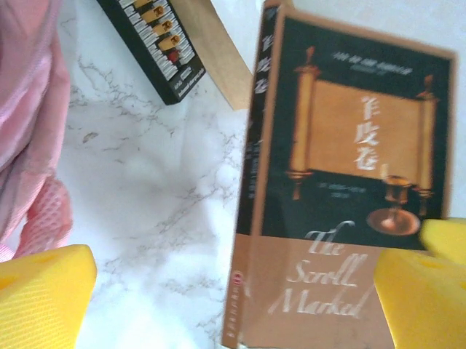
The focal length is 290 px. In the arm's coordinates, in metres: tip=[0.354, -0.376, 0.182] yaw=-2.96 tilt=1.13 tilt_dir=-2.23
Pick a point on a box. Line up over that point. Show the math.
Box: pixel (148, 25)
Spot straight below the gripper: (19, 234)
Offset right in the image ≈ 0.076 m
Offset up in the image ≈ 0.186 m
Image right, in the arm's axes = (cos(yaw), sin(yaw)) = (cos(-2.96), sin(-2.96)) = (-0.984, -0.181)
Image up, in the arm's axes = (-sin(yaw), cos(yaw)) = (0.181, -0.984)
Move = offset right · image right + offset up · image up = 0.076 · (-0.984, -0.181) + 0.186 · (0.181, -0.984) = (-0.041, -0.197) m
New position = tip + move = (0.354, -0.376) + (-0.041, -0.197) = (0.313, -0.573) m
Distance to move = √((-0.041)² + (-0.197)²) = 0.201 m
Lined up to begin with (within 0.02 m)? 0.201 ≥ 0.02, so no
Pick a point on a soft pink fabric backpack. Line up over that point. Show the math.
Soft pink fabric backpack: pixel (31, 190)
Spot straight below the gripper: (19, 234)
Offset right in the image ≈ -0.024 m, after correcting for the viewing angle (in raw pixels, the point is right of the landing spot)
Offset up in the image ≈ 0.025 m
Image right, in the arm's axes = (cos(yaw), sin(yaw)) = (cos(-2.96), sin(-2.96)) = (-0.984, -0.181)
Image up, in the arm's axes = (-sin(yaw), cos(yaw)) = (0.181, -0.984)
Move = offset right · image right + offset up · image up = -0.024 · (-0.984, -0.181) + 0.025 · (0.181, -0.984) = (0.028, -0.020) m
New position = tip + move = (0.354, -0.376) + (0.028, -0.020) = (0.382, -0.396) m
Distance to move = √(0.028² + (-0.020)²) = 0.034 m
Lined up to begin with (within 0.02 m)? 0.034 ≥ 0.02, so no
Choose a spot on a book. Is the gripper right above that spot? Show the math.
Book: pixel (348, 150)
Spot straight below the gripper: (19, 234)
Offset right in the image ≈ 0.106 m
Offset up in the image ≈ 0.056 m
Image right, in the arm's axes = (cos(yaw), sin(yaw)) = (cos(-2.96), sin(-2.96)) = (-0.984, -0.181)
Image up, in the arm's axes = (-sin(yaw), cos(yaw)) = (0.181, -0.984)
Move = offset right · image right + offset up · image up = 0.106 · (-0.984, -0.181) + 0.056 · (0.181, -0.984) = (-0.094, -0.074) m
New position = tip + move = (0.354, -0.376) + (-0.094, -0.074) = (0.260, -0.450) m
Distance to move = √((-0.094)² + (-0.074)²) = 0.120 m
Lined up (within 0.02 m)? 0.120 ≥ 0.02, so no
